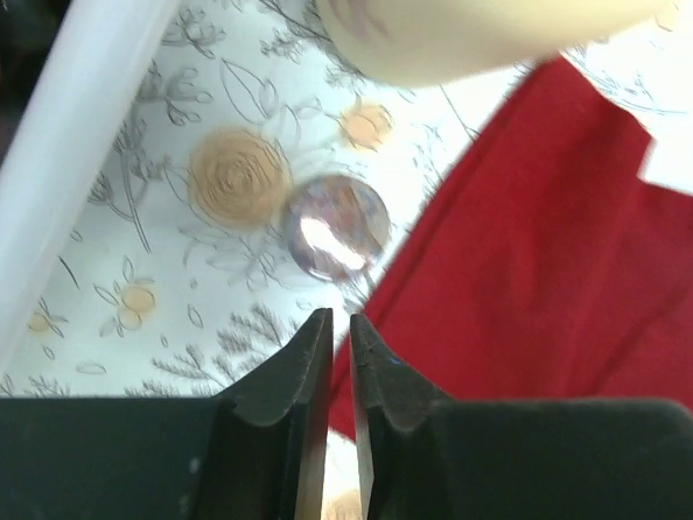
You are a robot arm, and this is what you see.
Q: Compare the spot at (257, 97) with the spot at (660, 338): which one is closer to the camera?
A: spot at (257, 97)
Q: Distance of the spot at (151, 113) relative to the spot at (565, 226) in cm? Number only.
A: 17.3
Q: Tell me if the spot at (565, 226) is beyond 30 cm from the camera. Reply YES or NO.
A: NO.
Q: Which is nearer in depth, the spot at (345, 309) or the spot at (151, 113)?
A: spot at (151, 113)
Q: The spot at (187, 171) — depth in cm? Number only.
A: 17.9
Q: How far back from the lens is the spot at (456, 157) in cm? Number only.
A: 19.1
